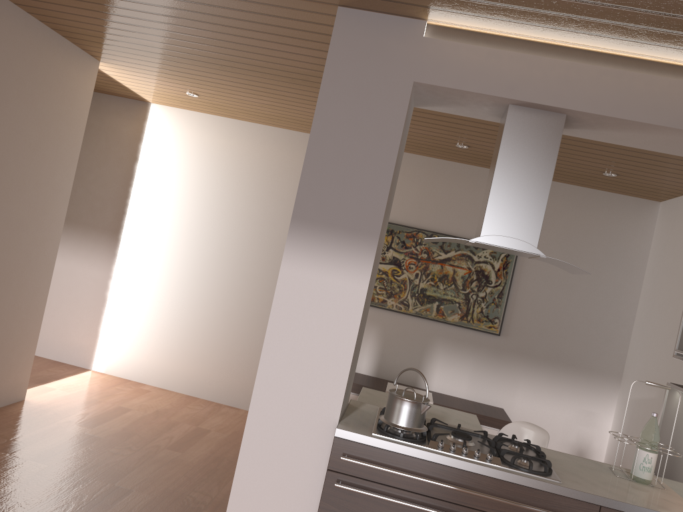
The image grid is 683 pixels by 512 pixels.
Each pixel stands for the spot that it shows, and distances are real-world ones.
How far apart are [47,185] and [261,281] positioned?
206 cm

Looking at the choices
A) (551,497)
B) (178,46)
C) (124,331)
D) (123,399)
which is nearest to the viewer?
(551,497)

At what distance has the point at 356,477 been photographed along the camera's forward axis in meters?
2.49

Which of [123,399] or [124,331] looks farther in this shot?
[124,331]

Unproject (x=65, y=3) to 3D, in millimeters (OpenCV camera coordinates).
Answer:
(-1590, -1456, 3401)

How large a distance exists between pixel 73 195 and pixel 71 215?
7.6 inches

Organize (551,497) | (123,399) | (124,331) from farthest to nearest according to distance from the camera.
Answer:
(124,331)
(123,399)
(551,497)

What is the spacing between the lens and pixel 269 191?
5662 millimetres

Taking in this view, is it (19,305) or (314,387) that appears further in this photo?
(19,305)

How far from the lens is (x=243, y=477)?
262cm

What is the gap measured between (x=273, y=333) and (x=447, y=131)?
7.98 ft

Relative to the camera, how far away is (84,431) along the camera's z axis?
4.24 metres

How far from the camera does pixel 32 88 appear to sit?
3.94 meters

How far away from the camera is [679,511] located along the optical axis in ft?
7.86

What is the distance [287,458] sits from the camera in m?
2.59

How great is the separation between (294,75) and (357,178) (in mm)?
1528

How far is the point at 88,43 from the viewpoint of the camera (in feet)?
13.6

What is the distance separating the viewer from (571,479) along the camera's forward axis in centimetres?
251

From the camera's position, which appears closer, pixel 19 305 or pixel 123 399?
pixel 19 305

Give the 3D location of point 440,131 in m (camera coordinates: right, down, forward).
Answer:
(0.74, -0.94, 4.43)

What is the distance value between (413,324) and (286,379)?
2991 millimetres

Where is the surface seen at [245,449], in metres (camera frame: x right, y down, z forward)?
(-0.43, 0.86, 2.62)

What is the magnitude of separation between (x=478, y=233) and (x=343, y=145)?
73 centimetres
